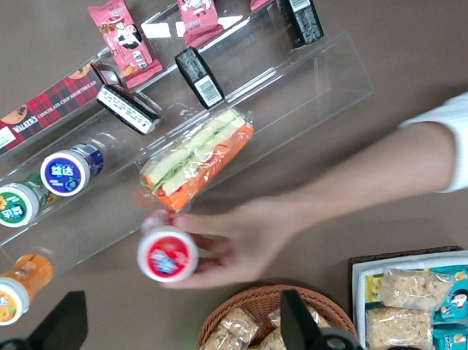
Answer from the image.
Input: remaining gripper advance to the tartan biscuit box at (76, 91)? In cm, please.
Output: About 29.1 cm, forward only.
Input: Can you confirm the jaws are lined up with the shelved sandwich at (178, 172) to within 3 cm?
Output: no
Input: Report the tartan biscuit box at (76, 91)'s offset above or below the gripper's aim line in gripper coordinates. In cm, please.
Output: It's 13.2 cm up in the gripper's frame.
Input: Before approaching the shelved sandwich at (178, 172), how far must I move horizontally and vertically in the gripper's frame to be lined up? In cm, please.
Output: It's 2.0 cm left and 3.8 cm up in the gripper's frame.
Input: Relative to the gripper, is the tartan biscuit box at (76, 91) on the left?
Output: yes
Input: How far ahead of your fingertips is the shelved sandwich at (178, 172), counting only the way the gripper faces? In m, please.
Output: 0.174 m in the pointing direction.
